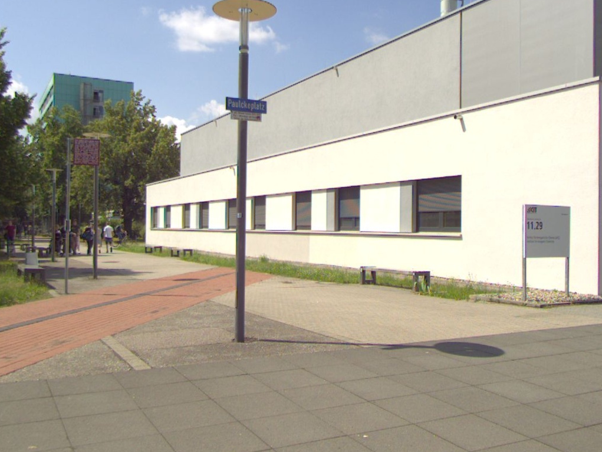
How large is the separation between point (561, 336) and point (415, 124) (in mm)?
10320

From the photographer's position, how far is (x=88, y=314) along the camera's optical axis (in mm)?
8851

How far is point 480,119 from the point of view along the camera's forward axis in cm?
1505

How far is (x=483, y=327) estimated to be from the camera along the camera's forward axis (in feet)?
27.2

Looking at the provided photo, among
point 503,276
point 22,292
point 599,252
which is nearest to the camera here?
point 22,292

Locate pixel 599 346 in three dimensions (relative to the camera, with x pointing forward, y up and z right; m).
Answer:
(7.29, -1.41, 3.62)

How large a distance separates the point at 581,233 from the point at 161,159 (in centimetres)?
5175

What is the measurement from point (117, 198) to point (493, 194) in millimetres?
49376

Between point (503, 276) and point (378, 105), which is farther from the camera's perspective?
point (378, 105)

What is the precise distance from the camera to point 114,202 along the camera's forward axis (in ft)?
191

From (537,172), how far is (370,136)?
650cm

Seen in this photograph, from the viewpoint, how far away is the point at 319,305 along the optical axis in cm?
1044

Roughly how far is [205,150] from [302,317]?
30.8m

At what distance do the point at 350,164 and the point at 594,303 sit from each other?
10243 millimetres

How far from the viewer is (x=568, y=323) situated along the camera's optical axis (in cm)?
890

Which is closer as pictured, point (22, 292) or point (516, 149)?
point (22, 292)

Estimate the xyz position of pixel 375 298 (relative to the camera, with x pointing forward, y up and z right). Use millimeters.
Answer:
(11492, -1362, 1445)

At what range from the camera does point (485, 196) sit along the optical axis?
14894 mm

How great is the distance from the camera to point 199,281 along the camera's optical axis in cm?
1479

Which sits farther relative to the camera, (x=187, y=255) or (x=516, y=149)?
(x=187, y=255)

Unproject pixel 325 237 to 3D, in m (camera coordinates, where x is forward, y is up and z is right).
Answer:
(21.32, -0.40, 0.89)

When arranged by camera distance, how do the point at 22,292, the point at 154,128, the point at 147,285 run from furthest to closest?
the point at 154,128 → the point at 147,285 → the point at 22,292

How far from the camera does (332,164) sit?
21080mm
